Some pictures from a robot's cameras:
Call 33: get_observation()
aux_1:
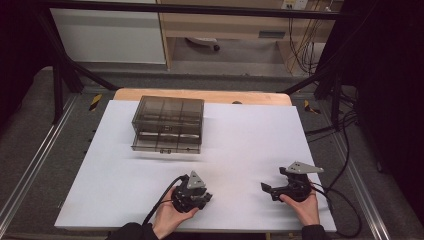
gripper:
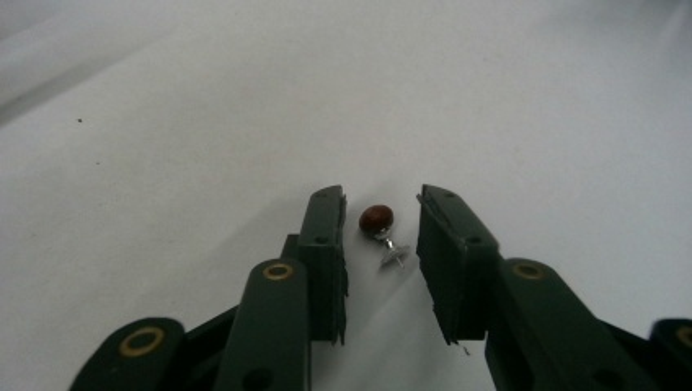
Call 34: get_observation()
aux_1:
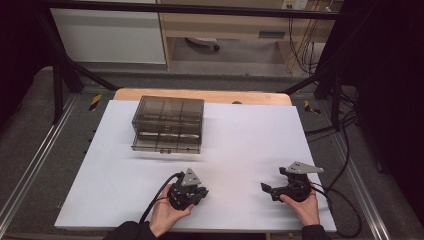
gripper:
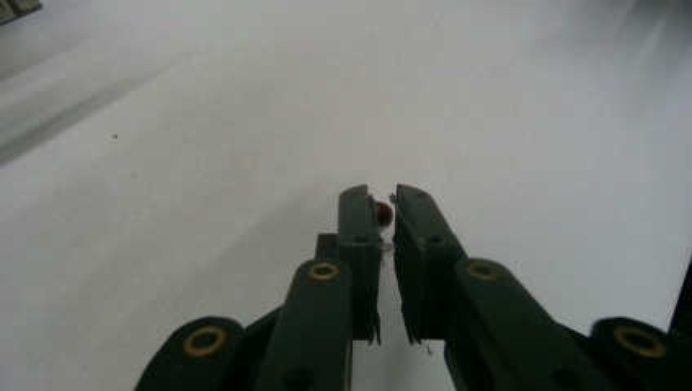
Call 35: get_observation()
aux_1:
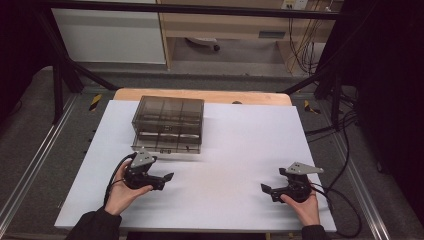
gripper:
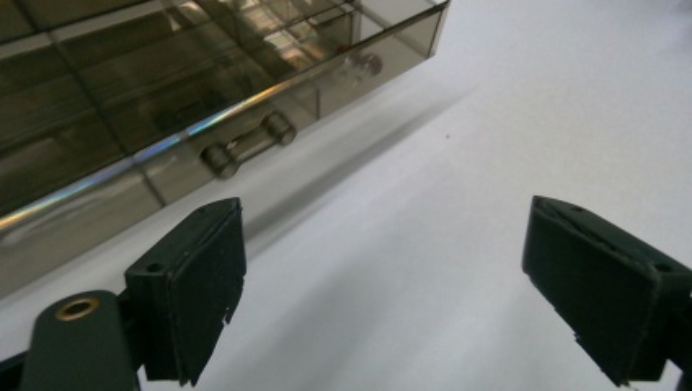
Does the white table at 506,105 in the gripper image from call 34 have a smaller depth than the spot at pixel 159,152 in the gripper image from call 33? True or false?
False.

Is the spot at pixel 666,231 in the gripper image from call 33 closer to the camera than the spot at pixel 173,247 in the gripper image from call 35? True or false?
False.

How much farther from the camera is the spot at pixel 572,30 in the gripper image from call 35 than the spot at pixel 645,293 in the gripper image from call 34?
5.4 in.

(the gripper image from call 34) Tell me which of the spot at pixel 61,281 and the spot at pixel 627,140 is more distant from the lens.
The spot at pixel 627,140.

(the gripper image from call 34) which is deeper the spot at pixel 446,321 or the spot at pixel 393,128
The spot at pixel 393,128.

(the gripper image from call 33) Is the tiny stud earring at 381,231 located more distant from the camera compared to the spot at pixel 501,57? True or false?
False.

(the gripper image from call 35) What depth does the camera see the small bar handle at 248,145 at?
5.1 in.

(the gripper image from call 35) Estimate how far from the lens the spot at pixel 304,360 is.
5.2 in.

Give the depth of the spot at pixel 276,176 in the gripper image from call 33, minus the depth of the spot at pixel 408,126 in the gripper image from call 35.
-3.3 in.

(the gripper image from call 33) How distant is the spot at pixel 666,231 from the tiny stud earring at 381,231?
4.2 in.

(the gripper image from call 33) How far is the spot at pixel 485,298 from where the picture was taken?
2.9 in.

